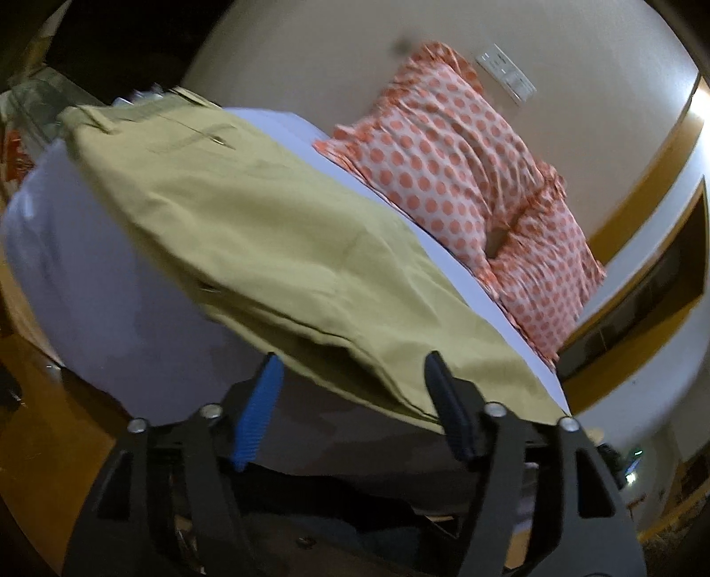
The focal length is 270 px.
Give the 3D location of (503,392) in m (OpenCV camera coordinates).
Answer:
(0.194, 0.132, 0.298)

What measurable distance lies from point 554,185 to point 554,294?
12.52 inches

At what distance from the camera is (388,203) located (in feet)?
1.609

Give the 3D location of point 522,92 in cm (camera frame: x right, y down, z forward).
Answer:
(44.7, -52.4, 47.2)

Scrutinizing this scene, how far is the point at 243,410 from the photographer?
0.246 feet

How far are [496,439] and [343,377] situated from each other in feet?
0.335

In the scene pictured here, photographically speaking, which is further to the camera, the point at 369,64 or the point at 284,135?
the point at 369,64

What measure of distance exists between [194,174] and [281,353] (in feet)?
0.376

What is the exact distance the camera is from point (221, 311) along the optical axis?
125 millimetres

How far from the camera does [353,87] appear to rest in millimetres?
543

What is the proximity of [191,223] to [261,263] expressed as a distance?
4.4 centimetres

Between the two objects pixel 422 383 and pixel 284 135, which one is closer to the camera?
pixel 422 383

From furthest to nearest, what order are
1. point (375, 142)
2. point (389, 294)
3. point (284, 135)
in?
point (375, 142)
point (284, 135)
point (389, 294)

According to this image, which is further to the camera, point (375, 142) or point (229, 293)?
point (375, 142)

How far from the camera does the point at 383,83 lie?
0.532 meters

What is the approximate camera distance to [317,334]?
142 mm

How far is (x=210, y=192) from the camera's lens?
0.133 m

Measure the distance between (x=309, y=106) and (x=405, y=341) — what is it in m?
0.640

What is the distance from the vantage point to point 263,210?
16.0cm

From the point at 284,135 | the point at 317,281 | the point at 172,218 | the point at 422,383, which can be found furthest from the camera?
the point at 284,135

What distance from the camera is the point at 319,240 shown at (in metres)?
0.190

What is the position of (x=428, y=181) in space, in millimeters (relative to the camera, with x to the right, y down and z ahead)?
(146, -213, 492)

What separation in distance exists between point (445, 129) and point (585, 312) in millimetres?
945
